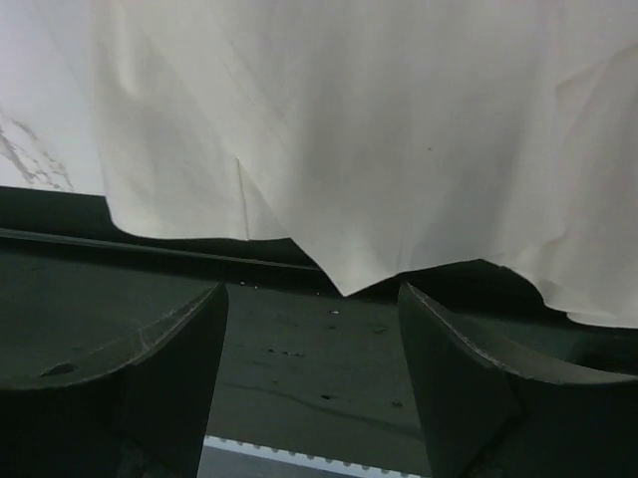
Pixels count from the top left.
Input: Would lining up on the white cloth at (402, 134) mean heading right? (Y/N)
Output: Y
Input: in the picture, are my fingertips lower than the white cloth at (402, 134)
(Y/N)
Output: Y
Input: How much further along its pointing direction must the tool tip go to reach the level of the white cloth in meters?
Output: 0.035 m
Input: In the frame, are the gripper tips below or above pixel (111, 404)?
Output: above
